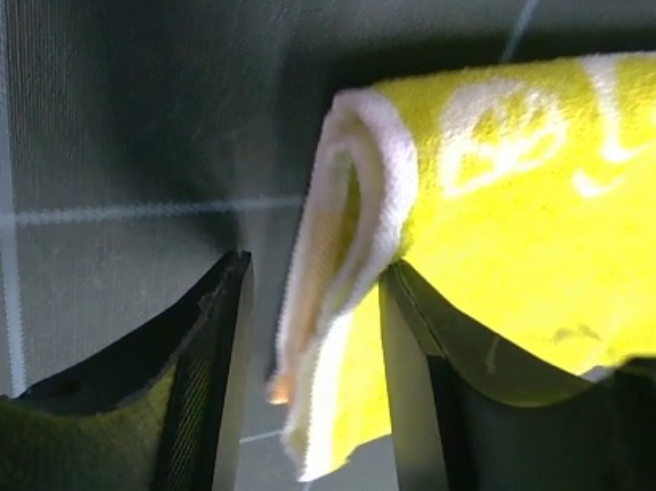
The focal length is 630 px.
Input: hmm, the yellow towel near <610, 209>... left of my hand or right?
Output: Right for the yellow towel near <610, 209>.
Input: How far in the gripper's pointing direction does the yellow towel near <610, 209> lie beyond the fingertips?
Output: 2.7 cm from the fingertips.
